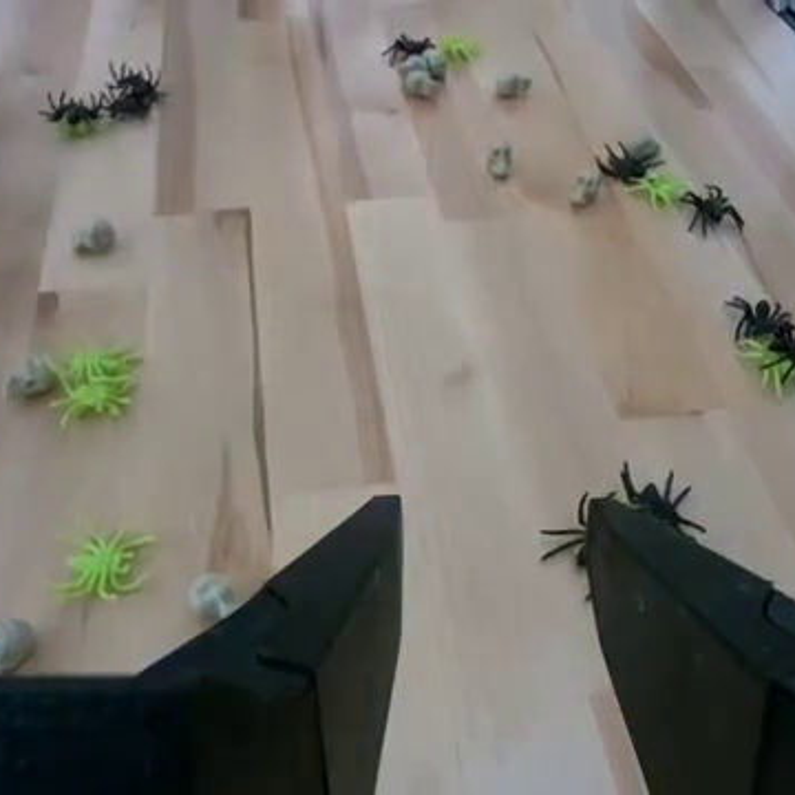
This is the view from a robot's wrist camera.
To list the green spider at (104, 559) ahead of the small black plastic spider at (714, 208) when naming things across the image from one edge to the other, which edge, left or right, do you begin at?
Left

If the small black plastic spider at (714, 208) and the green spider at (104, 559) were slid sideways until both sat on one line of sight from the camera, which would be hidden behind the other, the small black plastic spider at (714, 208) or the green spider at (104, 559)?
The small black plastic spider

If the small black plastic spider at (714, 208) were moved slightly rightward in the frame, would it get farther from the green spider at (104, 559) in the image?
Yes

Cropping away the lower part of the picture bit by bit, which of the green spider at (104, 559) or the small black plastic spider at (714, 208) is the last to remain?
The small black plastic spider

